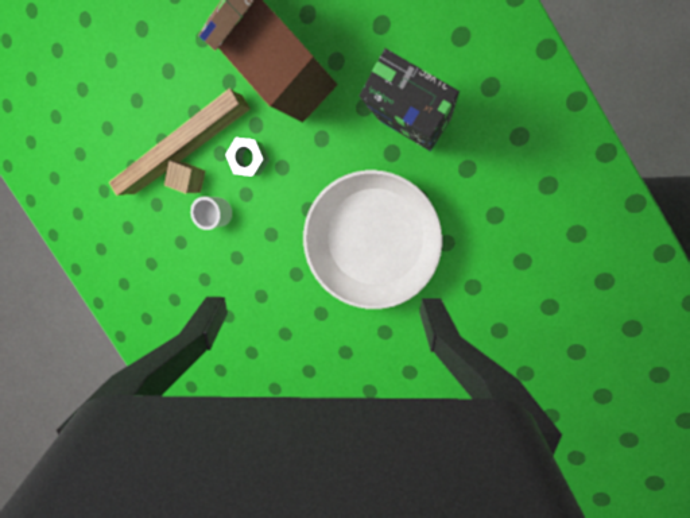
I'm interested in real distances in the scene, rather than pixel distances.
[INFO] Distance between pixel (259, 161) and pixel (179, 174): 8.2 centimetres
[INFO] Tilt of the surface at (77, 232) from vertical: 90°
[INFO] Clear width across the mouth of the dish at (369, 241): 11.8 centimetres
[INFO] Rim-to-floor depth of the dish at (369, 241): 2.7 centimetres
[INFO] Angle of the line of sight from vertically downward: 17°
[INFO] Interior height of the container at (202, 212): 1.8 centimetres
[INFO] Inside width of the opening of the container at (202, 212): 2.7 centimetres
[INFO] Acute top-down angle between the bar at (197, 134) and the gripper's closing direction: 30°
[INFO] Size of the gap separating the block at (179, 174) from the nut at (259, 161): 3.7 centimetres
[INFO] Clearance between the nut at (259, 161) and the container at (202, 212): 3.3 centimetres
